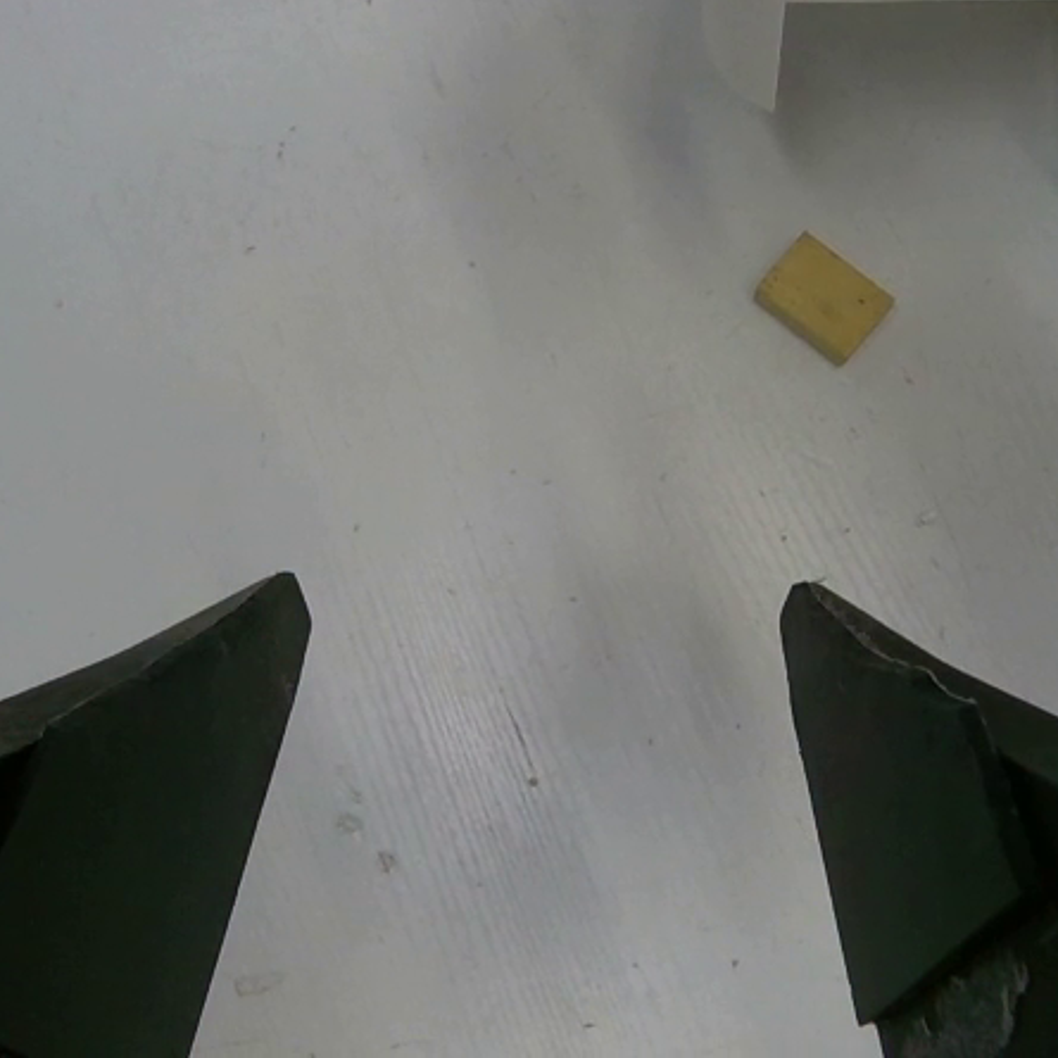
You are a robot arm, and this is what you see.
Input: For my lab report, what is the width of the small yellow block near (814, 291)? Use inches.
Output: Just about 0.9in.
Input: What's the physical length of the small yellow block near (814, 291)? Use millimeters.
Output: close to 32mm
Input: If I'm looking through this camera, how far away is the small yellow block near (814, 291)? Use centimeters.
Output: Roughly 25.8cm.
